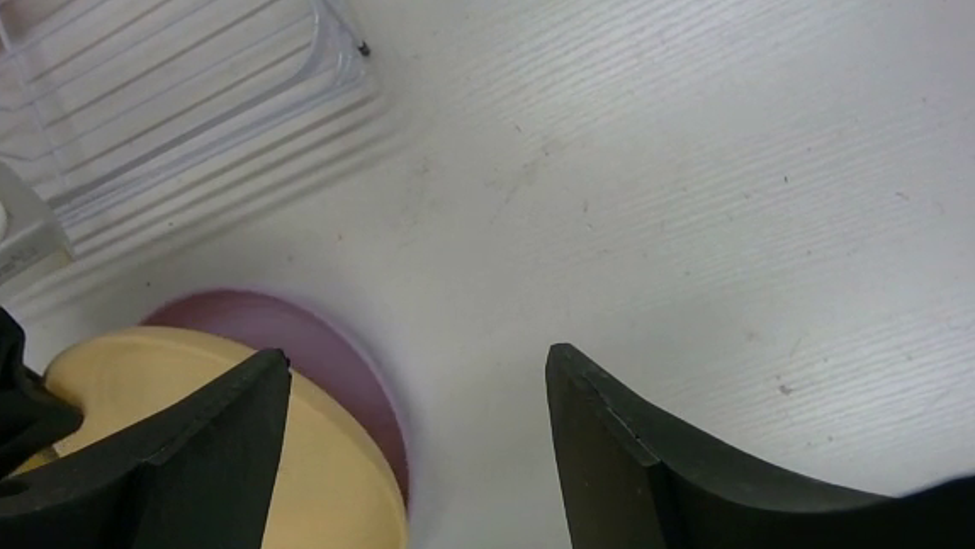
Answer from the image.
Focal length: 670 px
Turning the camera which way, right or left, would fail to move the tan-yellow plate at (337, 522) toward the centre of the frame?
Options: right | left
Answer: right
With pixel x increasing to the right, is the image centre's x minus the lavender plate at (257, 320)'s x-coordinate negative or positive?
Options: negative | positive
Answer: positive
